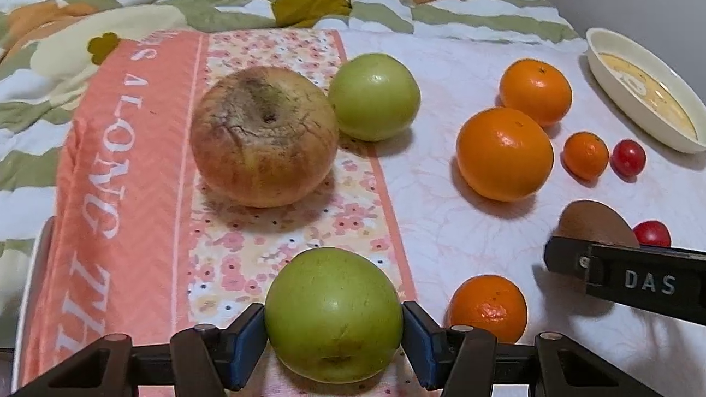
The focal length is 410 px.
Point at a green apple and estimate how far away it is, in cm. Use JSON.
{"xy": [333, 310], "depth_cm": 13.0}
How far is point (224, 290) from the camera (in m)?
0.185
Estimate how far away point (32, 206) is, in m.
0.410
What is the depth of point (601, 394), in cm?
6.3
